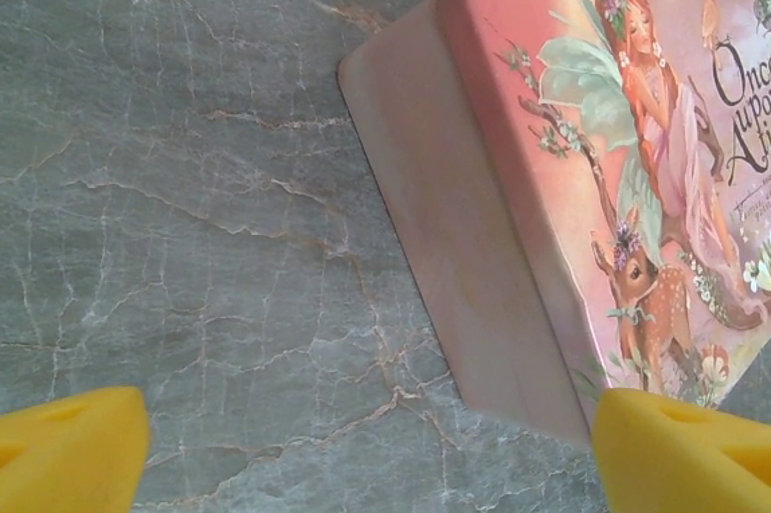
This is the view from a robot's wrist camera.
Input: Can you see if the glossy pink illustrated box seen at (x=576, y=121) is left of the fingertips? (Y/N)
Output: N.
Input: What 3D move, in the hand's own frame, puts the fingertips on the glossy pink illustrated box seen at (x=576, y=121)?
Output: Right 6.5 cm, up 2.7 cm and forward 9.4 cm.
